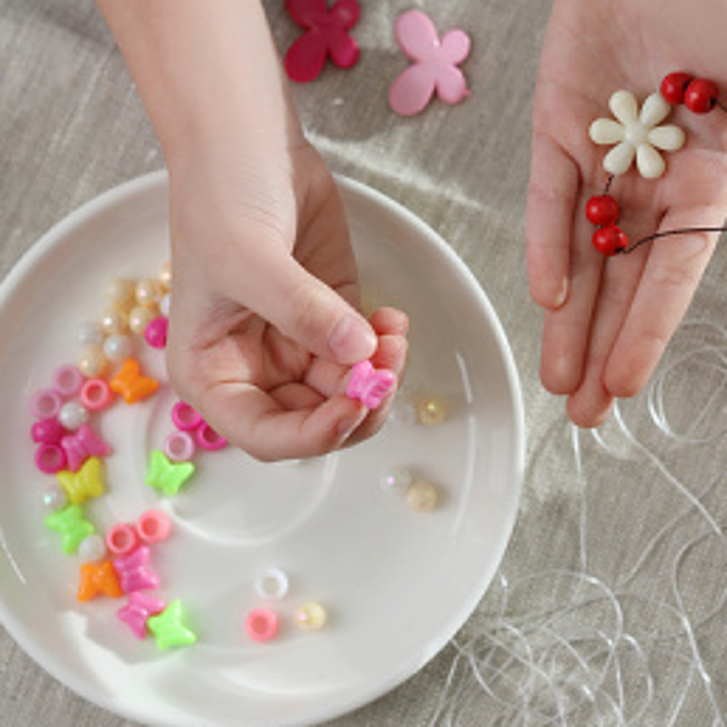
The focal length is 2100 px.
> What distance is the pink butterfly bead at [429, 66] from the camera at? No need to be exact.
651 millimeters.
